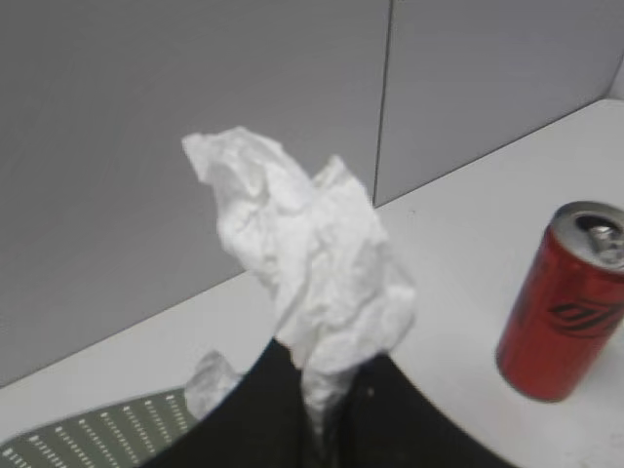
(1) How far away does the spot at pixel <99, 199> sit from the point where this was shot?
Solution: 13.5 in
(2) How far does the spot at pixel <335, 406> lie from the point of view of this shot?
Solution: 3.4 in
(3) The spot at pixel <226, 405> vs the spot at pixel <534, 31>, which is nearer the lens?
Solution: the spot at pixel <226, 405>
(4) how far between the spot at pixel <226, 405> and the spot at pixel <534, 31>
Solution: 22.2 in
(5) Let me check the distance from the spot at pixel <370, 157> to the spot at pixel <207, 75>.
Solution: 8.0 in
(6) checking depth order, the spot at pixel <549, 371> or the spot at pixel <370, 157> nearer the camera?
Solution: the spot at pixel <549, 371>
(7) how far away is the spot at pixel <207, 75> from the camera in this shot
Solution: 13.3 in
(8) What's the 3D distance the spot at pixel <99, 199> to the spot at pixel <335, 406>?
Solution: 12.0 in
